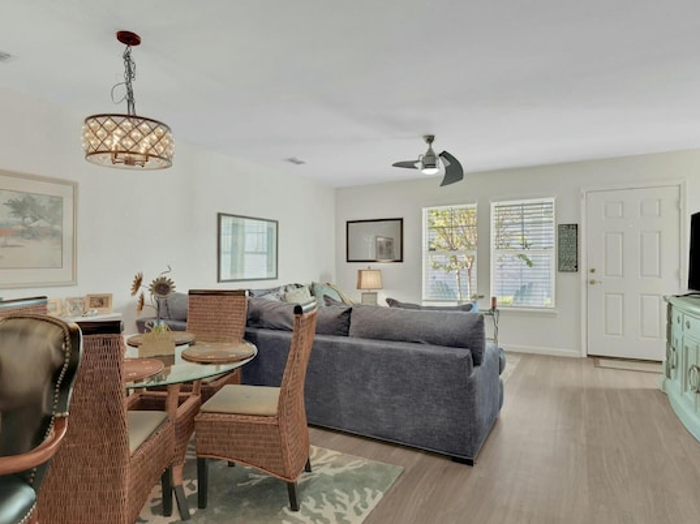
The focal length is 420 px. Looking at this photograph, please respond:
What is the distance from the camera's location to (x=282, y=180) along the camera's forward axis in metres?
5.95

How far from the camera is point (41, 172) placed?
323cm

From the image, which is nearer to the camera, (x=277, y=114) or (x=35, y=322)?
(x=35, y=322)

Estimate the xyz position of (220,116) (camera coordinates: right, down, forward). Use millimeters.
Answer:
(-1151, -1291, 3700)

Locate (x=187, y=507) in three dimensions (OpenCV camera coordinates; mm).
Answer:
(-783, 1176, 2005)

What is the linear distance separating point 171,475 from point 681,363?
3793 millimetres

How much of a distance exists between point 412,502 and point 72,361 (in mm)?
1809

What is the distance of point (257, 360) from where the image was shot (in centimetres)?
318

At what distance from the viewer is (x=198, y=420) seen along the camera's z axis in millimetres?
2127

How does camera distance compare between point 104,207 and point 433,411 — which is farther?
point 104,207

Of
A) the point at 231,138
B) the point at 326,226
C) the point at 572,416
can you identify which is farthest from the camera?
the point at 326,226

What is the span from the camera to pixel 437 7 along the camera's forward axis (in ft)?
7.03

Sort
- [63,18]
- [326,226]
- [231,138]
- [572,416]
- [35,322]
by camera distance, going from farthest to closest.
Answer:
[326,226] > [231,138] > [572,416] > [63,18] > [35,322]

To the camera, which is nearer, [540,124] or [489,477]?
[489,477]

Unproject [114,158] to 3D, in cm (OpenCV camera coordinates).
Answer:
(-129, -56, 225)

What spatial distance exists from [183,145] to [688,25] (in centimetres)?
420

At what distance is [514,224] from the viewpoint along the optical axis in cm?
587

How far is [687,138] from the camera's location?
451 centimetres

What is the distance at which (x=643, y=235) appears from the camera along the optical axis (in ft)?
17.0

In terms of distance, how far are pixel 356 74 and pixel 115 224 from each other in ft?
8.38

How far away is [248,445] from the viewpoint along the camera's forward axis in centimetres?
209

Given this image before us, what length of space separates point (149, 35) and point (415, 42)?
59.9 inches

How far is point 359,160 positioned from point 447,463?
370cm
